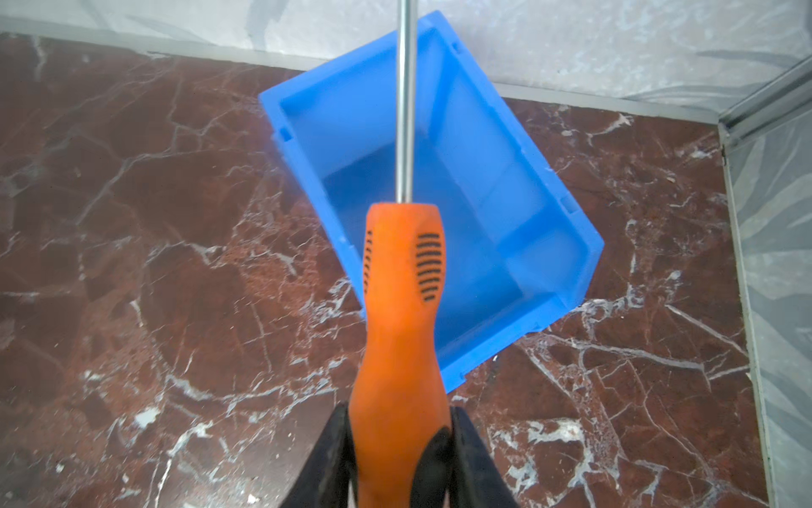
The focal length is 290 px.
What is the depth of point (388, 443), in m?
0.069
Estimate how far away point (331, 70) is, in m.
0.209
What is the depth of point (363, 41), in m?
0.342
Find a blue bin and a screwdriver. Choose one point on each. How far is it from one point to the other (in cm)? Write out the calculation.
Blue bin: at (522, 240), depth ≈ 24.9 cm
Screwdriver: at (399, 403), depth ≈ 7.1 cm
Gap in the image plane ≈ 11.9 cm
Depth gap = 24.9 - 7.1 = 17.8 cm
Total distance = sqrt(gap in the image plane^2 + depth gap^2) = sqrt(11.9^2 + 17.8^2) = 21.4 cm
